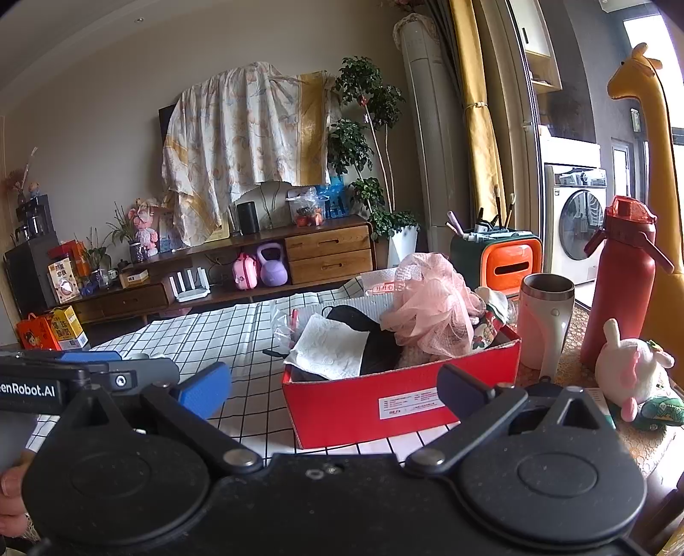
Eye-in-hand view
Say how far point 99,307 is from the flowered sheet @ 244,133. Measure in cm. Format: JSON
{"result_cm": 155}

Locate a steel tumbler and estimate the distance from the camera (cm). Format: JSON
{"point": [545, 325], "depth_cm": 35}

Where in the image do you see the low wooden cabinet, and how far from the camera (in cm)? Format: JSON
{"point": [325, 252], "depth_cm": 184}

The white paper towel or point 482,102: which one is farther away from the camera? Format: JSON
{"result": "point 482,102"}

